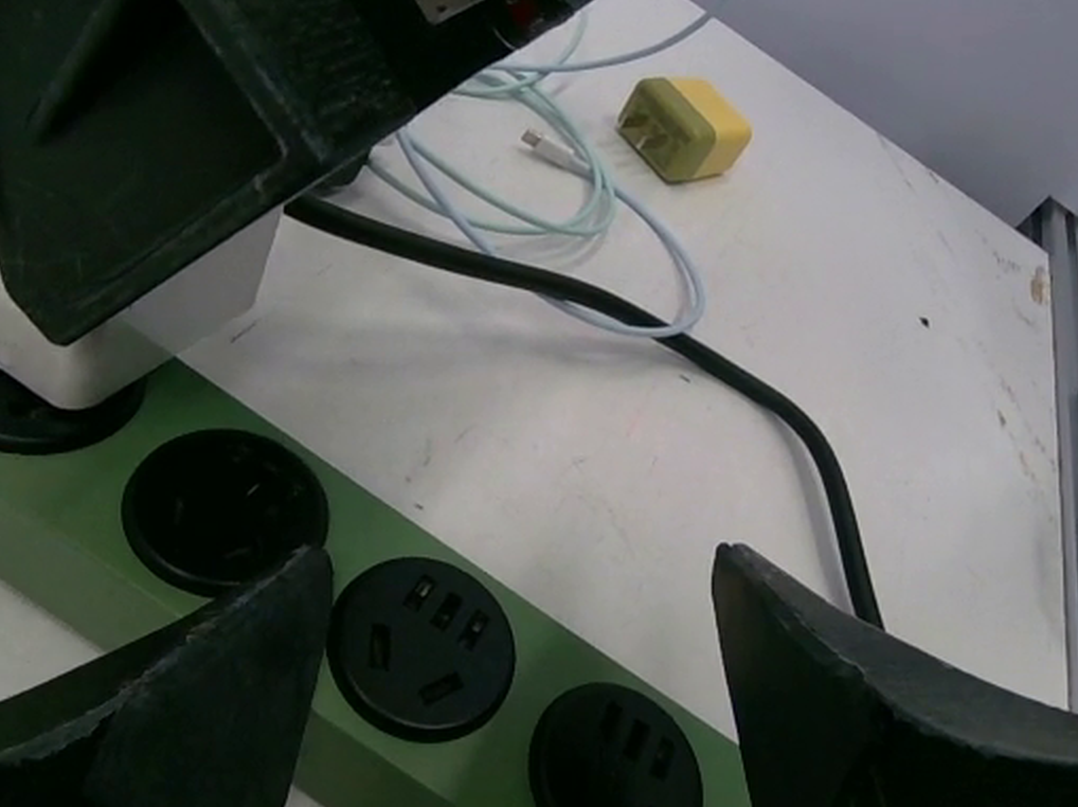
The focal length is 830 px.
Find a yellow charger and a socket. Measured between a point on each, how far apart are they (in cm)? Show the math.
Yellow charger: at (678, 121), depth ≈ 34.3 cm
Socket: at (420, 651), depth ≈ 15.3 cm
Difference in the image plane ≈ 18.4 cm
Depth difference = 34.3 - 15.3 = 19.0 cm
Straight-line distance = sqrt(difference in the image plane^2 + depth difference^2) = sqrt(18.4^2 + 19.0^2) = 26.4 cm
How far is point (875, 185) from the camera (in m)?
0.452
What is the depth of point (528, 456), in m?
0.234
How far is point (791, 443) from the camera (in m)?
0.287
